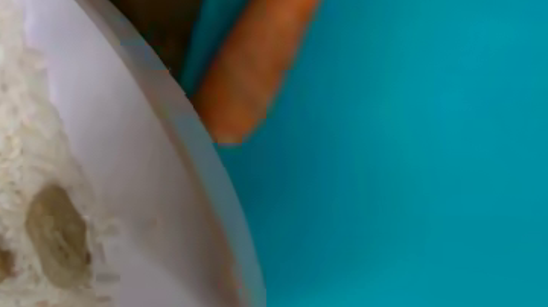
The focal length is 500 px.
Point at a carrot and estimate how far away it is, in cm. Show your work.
Pixel: (258, 52)
Opposite edges: (243, 12), (301, 40)
Size in pixels = sqrt((301 - 243)^2 + (40 - 12)^2) = 64 px
Real size ≈ 2.3 cm
Depth = focal length * real size / size in pixels = 500 * 2.3 / 64 = 18.0 cm
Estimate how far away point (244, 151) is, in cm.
21.5
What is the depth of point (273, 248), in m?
0.227
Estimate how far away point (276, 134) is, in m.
0.212
